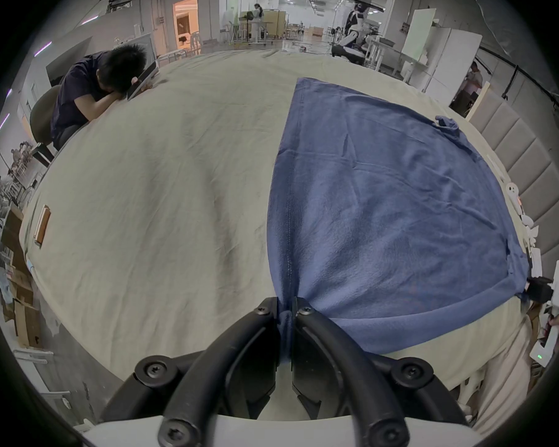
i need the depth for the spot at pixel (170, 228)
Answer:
142 millimetres.
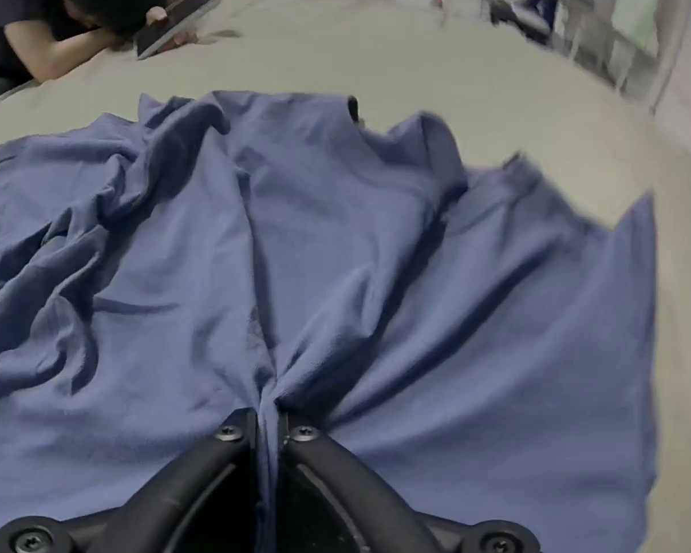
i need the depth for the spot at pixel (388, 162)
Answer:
181 millimetres.
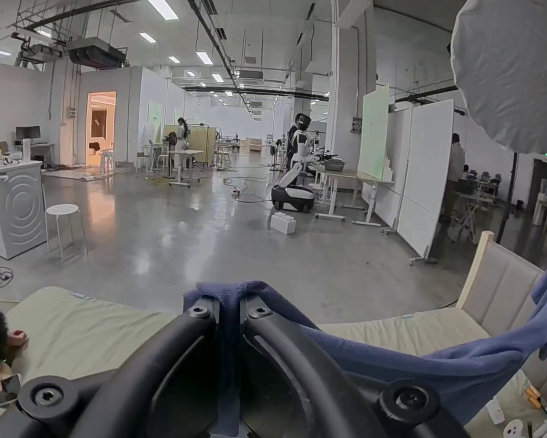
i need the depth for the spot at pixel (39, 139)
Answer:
4520 millimetres.
